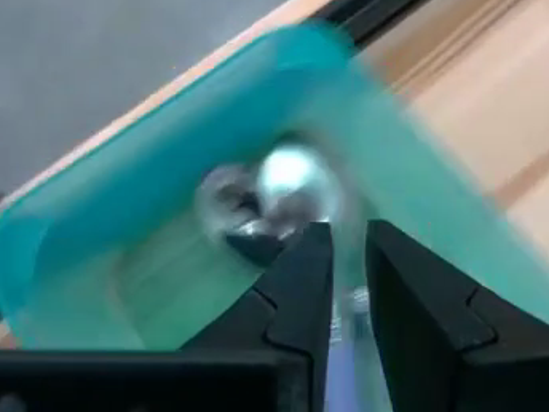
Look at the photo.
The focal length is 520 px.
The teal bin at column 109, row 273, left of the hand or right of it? left
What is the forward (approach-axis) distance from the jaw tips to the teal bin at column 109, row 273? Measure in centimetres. 8.1
